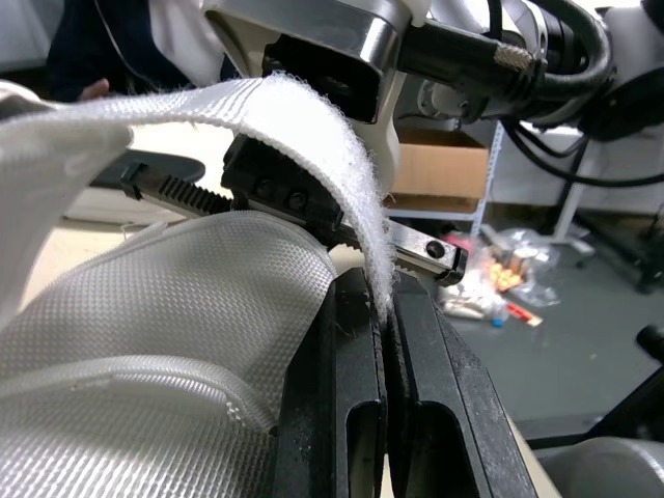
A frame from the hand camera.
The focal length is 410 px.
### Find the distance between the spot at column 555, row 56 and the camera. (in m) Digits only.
0.225

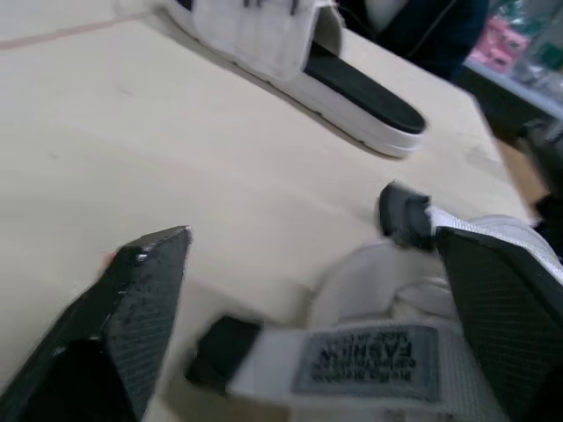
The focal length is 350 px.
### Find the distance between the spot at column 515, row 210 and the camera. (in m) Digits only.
0.319

